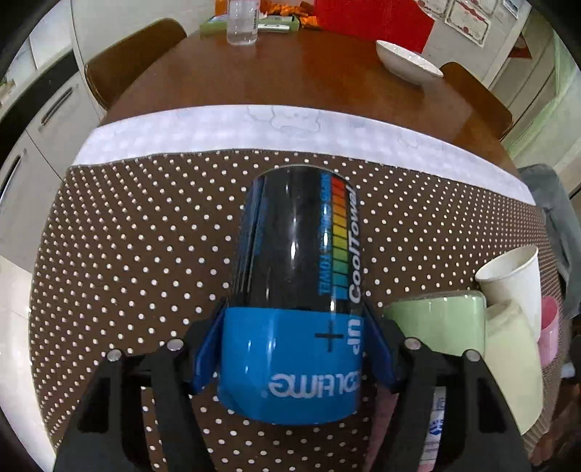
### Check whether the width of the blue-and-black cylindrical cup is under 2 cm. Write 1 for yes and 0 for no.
0

